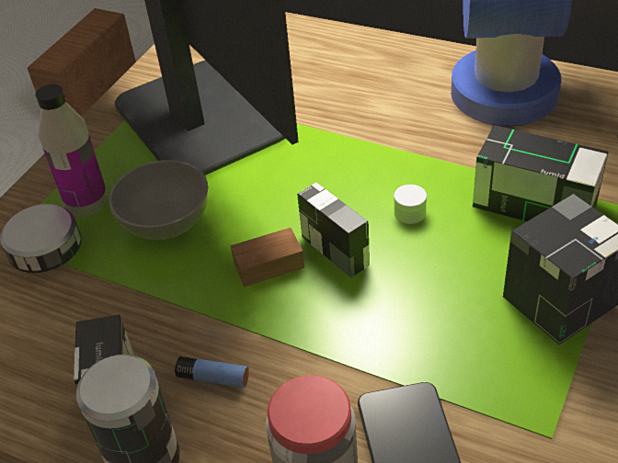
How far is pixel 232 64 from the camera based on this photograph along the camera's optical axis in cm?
95.8

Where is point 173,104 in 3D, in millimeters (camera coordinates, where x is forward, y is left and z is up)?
(1134, 177, 166)

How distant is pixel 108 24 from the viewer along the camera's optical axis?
253.3 cm

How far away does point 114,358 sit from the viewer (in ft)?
2.41

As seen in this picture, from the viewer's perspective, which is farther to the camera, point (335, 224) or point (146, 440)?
point (335, 224)

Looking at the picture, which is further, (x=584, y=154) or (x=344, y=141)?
(x=344, y=141)

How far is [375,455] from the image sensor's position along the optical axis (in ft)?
2.55

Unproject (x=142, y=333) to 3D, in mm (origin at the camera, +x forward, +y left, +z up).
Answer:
(910, 175, -106)

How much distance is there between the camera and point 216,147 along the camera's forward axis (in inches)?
43.38

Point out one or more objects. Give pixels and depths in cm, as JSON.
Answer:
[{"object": "can", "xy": [127, 412], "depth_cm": 69.7}, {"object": "block", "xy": [268, 256], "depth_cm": 93.5}, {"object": "bowl", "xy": [159, 198], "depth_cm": 104.3}]

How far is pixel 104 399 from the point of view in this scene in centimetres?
70.5

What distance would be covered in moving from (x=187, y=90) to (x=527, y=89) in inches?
16.97

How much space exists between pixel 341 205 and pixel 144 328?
0.804 ft

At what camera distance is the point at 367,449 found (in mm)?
793

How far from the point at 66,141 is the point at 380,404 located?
0.45 meters

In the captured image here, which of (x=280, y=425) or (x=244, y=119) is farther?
(x=244, y=119)

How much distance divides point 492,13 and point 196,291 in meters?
0.47

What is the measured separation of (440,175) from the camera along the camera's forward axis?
41.32 inches
